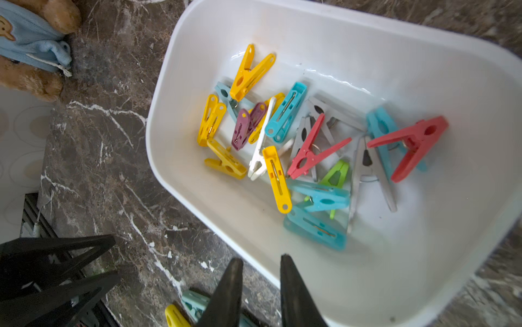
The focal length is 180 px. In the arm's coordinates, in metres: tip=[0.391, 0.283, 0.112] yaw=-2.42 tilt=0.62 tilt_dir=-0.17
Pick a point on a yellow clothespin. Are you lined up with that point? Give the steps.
Yellow clothespin: pixel (274, 168)
Going straight down, the gripper lands at: (294, 225)
Gap right in the image ≈ -0.018 m
Gap up in the image ≈ 0.046 m
Image right, in the arm's axes = (cos(yaw), sin(yaw)) = (cos(-2.42), sin(-2.42)) = (-0.751, -0.661)
Image up, in the arm's axes = (-sin(yaw), cos(yaw)) = (0.661, -0.751)
Move = gap right · image right + gap up · image up = -0.018 · (-0.751, -0.661) + 0.046 · (0.661, -0.751) = (0.044, -0.023) m
Target = tip + move = (0.391, 0.283) + (0.044, -0.023) = (0.435, 0.260) m
Distance to move = √(0.044² + (-0.023)²) = 0.050 m
Lined up (within 0.02 m)? 0.050 ≥ 0.02, so no
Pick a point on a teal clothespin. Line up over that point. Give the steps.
Teal clothespin: pixel (323, 230)
Going straight down, the gripper lands at: (294, 225)
Gap right in the image ≈ 0.023 m
Gap up in the image ≈ -0.004 m
Image right, in the arm's axes = (cos(yaw), sin(yaw)) = (cos(-2.42), sin(-2.42)) = (-0.751, -0.661)
Image up, in the arm's axes = (-sin(yaw), cos(yaw)) = (0.661, -0.751)
Move = gap right · image right + gap up · image up = 0.023 · (-0.751, -0.661) + (-0.004) · (0.661, -0.751) = (-0.020, -0.012) m
Target = tip + move = (0.391, 0.283) + (-0.020, -0.012) = (0.371, 0.271) m
Distance to move = √((-0.020)² + (-0.012)²) = 0.023 m
Lined up before moving (within 0.02 m)? 0.023 ≥ 0.02, so no
